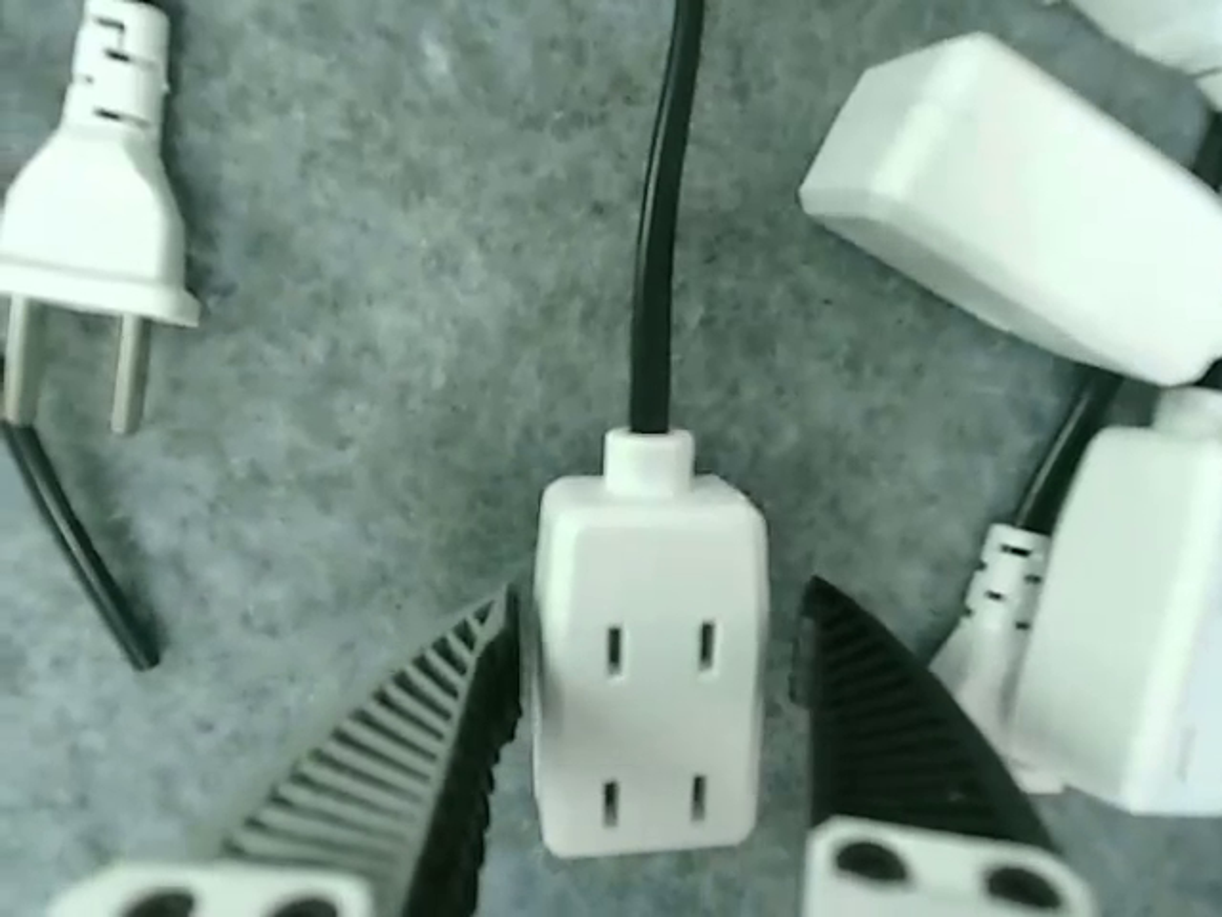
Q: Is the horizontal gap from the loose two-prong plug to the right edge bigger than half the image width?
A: yes
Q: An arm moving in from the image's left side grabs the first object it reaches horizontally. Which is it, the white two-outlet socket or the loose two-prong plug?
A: the loose two-prong plug
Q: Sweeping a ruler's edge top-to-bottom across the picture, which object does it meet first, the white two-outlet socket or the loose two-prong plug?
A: the loose two-prong plug
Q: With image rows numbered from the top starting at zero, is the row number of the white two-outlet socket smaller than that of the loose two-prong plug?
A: no
